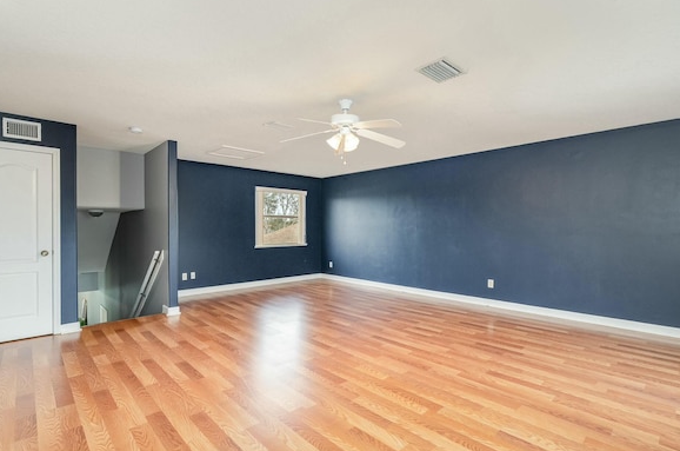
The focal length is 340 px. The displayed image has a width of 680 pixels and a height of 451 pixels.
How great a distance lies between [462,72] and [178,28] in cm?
210

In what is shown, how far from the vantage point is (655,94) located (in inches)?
130

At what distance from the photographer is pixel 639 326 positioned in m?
4.20

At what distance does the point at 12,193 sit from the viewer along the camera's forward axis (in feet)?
11.9

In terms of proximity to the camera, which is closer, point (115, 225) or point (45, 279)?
point (45, 279)

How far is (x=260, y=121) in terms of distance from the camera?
3.98 m

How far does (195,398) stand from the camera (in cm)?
239

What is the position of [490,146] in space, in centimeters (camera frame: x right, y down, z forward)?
(231, -121, 531)

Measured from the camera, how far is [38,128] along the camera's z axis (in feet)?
12.4

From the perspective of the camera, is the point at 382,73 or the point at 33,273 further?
the point at 33,273

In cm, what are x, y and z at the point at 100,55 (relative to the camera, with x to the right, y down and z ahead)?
(-174, -123, 243)

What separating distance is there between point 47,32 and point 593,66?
153 inches

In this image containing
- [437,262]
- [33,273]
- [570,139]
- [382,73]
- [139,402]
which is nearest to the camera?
[139,402]

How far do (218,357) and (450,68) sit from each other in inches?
128

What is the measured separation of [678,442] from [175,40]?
13.0ft

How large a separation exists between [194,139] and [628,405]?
17.5ft

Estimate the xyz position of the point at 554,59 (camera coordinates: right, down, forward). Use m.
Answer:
(1.60, -1.24, 2.60)

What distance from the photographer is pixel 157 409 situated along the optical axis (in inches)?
88.0

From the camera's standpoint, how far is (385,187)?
7.05 m

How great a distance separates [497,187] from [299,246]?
4.37 meters

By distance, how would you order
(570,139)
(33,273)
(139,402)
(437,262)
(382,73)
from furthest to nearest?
(437,262) > (570,139) > (33,273) > (382,73) > (139,402)

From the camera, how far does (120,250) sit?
6.68m

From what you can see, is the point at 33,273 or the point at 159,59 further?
the point at 33,273
